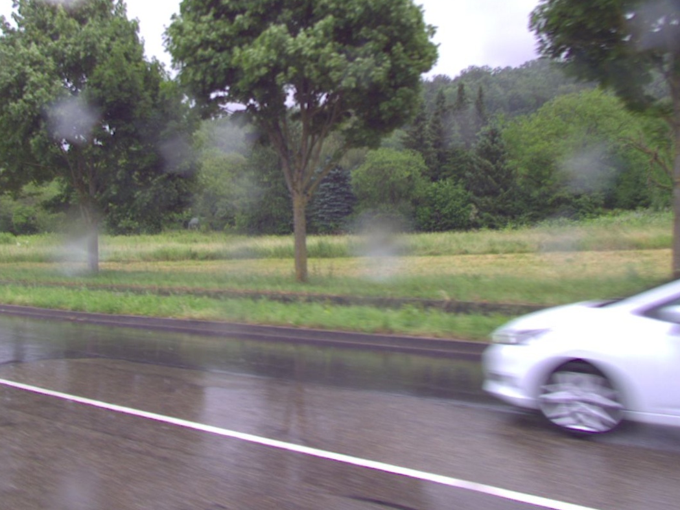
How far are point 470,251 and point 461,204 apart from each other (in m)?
32.1

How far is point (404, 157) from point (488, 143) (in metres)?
8.14

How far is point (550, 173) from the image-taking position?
6699cm

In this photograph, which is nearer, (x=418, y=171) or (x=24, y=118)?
(x=24, y=118)

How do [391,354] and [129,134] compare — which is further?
[129,134]

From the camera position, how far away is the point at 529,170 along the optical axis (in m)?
65.0

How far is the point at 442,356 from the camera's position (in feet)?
33.2

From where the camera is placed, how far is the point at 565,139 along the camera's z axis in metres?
68.6

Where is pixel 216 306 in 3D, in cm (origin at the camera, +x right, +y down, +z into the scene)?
(-263, 108, 1355)

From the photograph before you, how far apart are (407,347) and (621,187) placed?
63311 mm

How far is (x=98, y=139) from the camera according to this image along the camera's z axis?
26332mm

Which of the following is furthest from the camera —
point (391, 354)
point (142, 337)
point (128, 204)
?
point (128, 204)

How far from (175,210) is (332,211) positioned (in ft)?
149

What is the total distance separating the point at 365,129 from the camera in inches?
725

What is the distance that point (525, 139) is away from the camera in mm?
66615

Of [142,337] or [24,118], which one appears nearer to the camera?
[142,337]

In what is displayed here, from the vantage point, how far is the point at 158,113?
22.9 m

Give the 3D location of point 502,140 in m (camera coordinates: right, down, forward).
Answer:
(15.73, -11.01, 67.07)

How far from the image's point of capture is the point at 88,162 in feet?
79.2

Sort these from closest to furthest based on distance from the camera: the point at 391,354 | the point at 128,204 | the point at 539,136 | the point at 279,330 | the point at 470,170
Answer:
the point at 391,354 → the point at 279,330 → the point at 128,204 → the point at 539,136 → the point at 470,170

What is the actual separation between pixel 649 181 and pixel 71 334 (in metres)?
61.7

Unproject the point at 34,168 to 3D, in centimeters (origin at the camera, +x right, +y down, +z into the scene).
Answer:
(-1264, -347, 2526)

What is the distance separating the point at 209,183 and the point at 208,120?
7.06m
